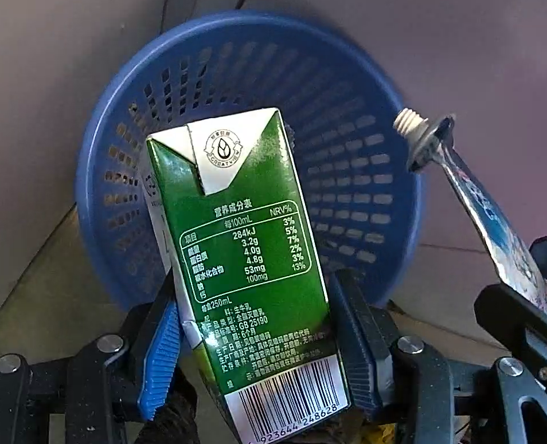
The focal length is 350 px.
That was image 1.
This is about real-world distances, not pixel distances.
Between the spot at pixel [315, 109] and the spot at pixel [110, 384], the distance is 11 inches.
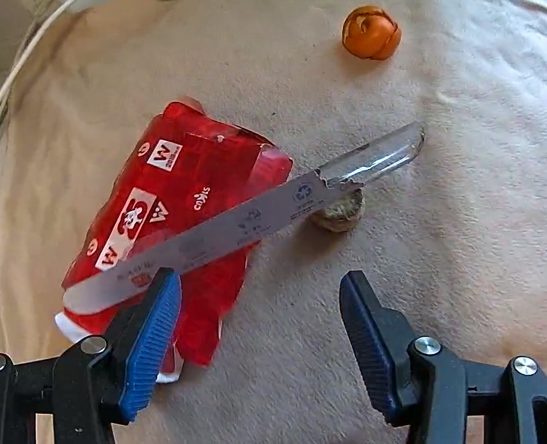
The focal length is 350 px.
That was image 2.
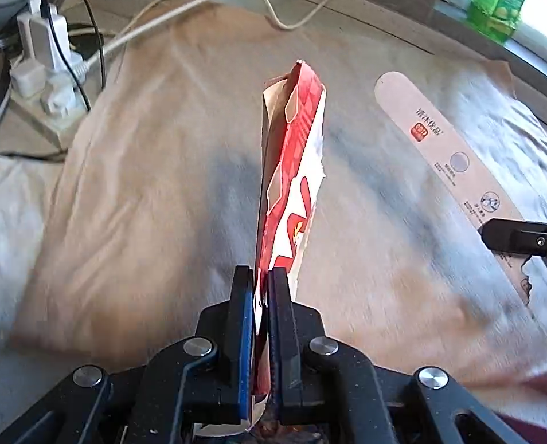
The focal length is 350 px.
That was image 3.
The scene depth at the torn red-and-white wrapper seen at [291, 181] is 5 inches.
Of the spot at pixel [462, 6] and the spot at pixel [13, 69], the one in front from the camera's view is the spot at pixel [13, 69].
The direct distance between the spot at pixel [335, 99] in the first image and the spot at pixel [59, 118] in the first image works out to 9 inches.
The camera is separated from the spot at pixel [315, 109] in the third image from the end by 12 inches.
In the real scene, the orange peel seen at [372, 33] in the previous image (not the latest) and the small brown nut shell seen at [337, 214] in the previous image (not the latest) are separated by 6 inches, point to point.
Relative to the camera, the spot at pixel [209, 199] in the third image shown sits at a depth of 11 inches.
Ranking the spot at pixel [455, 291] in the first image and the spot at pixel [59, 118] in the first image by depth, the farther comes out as the spot at pixel [455, 291] in the first image.
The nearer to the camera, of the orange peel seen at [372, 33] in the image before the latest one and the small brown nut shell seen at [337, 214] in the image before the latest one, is the small brown nut shell.
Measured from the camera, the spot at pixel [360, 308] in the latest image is 10 inches away.
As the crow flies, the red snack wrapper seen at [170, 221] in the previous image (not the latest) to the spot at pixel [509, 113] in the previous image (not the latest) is 10 inches.
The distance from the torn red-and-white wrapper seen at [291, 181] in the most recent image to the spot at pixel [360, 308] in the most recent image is 6 inches.
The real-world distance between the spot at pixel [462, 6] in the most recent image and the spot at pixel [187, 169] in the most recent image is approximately 27 inches.
